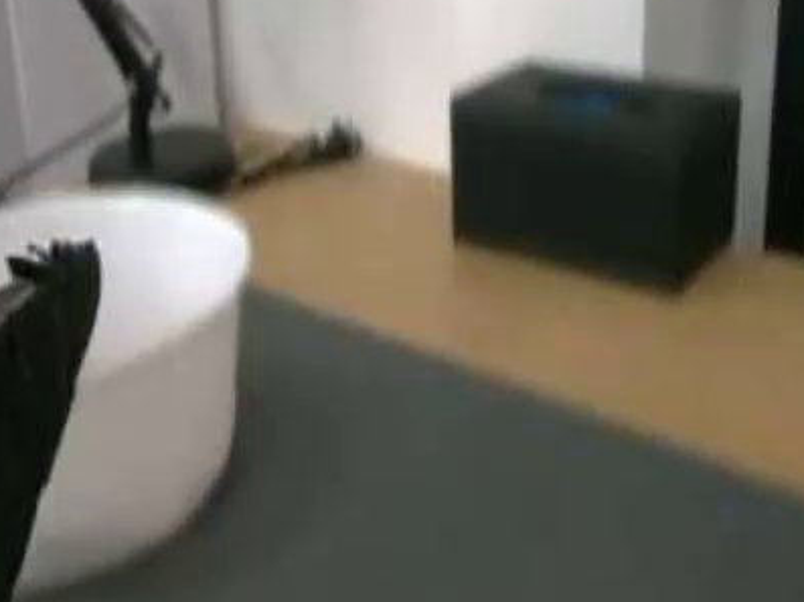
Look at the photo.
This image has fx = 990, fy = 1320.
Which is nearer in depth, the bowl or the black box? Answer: The bowl is in front.
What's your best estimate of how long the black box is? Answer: Roughly 22.7 cm at its longest.
